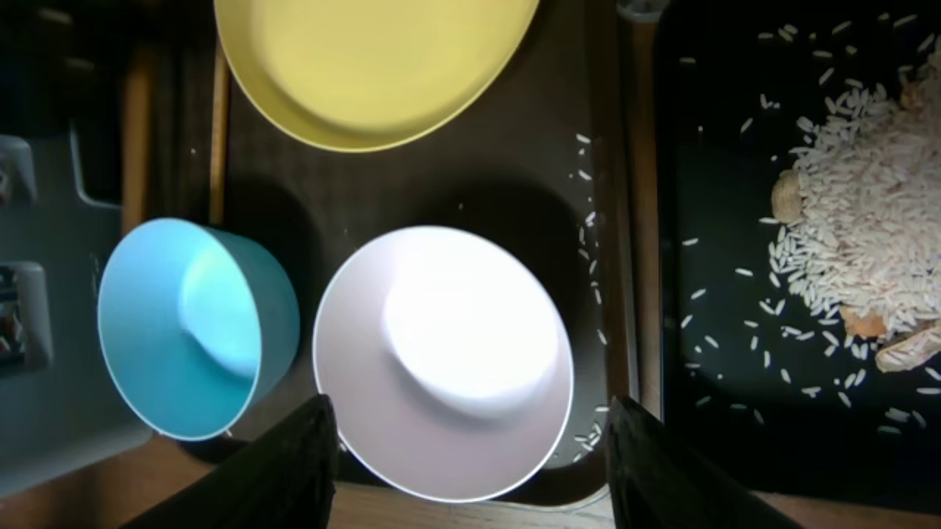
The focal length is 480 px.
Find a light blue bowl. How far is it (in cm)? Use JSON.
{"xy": [197, 301], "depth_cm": 30.2}
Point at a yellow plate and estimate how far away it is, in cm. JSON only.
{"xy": [358, 71], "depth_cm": 25.4}
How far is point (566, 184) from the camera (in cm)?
22.4
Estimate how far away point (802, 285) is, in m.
0.20
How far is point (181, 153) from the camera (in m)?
0.30
